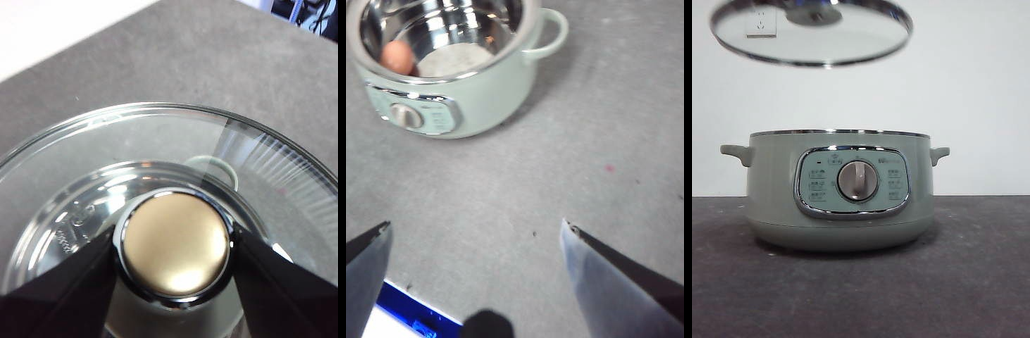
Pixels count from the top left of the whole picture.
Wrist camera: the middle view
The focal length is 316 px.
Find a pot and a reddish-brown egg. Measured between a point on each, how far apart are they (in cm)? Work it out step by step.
Pot: pixel (449, 63), depth ≈ 47.1 cm
Reddish-brown egg: pixel (397, 57), depth ≈ 41.6 cm
Offset across the image ≈ 6.3 cm
Depth offset = 47.1 - 41.6 = 5.5 cm
Total distance = √(offset across the image² + depth offset²) = √(6.3² + 5.5²) = 8.4 cm
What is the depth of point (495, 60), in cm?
33.6
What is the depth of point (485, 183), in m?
0.422
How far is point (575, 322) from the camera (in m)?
0.344
